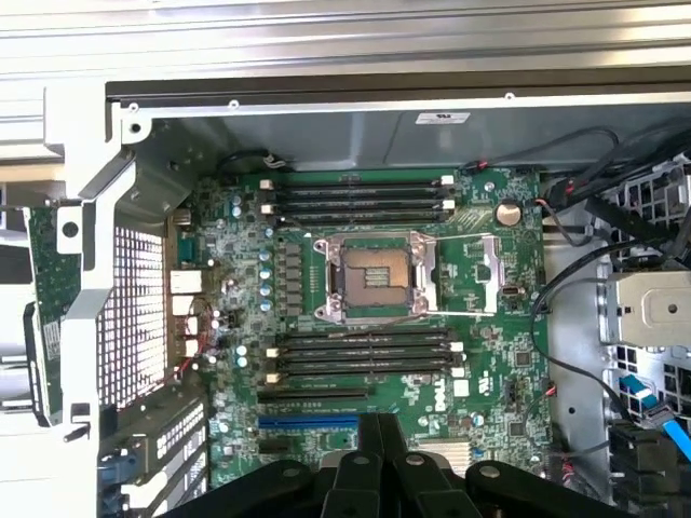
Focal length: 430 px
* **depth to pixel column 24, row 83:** 38.7 centimeters
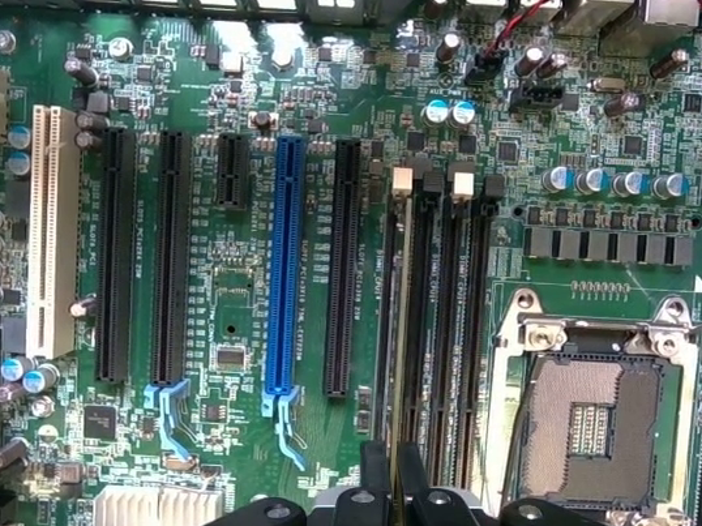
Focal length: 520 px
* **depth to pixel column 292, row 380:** 19.1 centimeters
